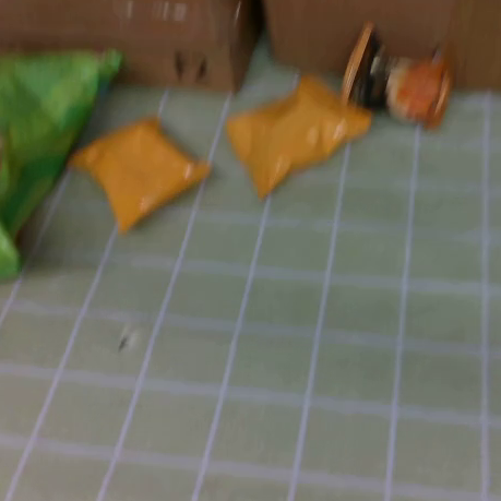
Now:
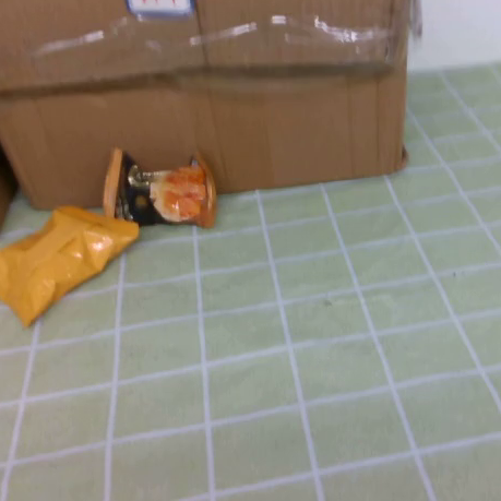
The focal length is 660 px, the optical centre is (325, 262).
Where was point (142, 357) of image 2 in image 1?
[352, 259]
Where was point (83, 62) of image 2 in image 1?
out of view
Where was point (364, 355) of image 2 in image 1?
out of view
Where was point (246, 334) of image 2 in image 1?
[446, 264]
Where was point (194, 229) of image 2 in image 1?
[418, 129]
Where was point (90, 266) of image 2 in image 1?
[320, 152]
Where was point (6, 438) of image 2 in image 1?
[237, 302]
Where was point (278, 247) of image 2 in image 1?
[495, 173]
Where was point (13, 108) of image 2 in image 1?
out of view
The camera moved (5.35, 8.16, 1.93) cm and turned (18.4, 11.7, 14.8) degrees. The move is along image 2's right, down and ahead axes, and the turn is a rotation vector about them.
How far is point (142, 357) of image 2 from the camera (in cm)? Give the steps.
Match in image 1: (352, 259)
Lens distortion: small
Corrected for the turn = (352, 259) rotated by (-18.4, -11.7, -14.8) degrees = (242, 489)
Parallax in y = 489 − 357 = 132 px
Pixels from centre = 489 − 262 = 227 px
Depth = (focal length × move down − pixels from centre × move ahead) ÷ parallax = (660 × 8.16 − 227 × 1.93) ÷ 132 = (5385.6 − 438.11) ÷ 132 = 4947.49 ÷ 132 = 37.5 cm
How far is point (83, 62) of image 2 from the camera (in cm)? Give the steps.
Match in image 1: out of view, so can't triangulate
Depth ≈ 41.0 cm
